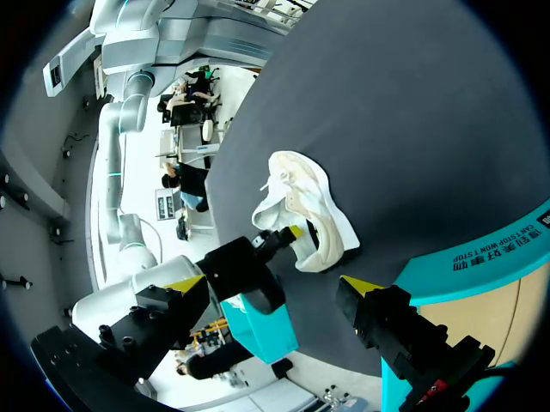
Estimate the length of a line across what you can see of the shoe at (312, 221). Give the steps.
Actual size ≈ 20.3 cm
Endpoints: (269, 177), (343, 253)
Size in the image = √((343 - 269)² + (253 - 177)²) = 106 px
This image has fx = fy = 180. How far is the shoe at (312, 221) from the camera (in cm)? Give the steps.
Depth = focal length × actual size / size in the image = 180 × 20.3 / 106 = 34.5 cm
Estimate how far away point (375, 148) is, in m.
0.261
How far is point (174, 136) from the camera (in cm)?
320.8
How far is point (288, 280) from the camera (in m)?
0.524
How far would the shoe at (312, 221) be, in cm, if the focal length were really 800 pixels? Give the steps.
Depth = focal length × actual size / size in the image = 800 × 20.3 / 106 = 153.2 cm
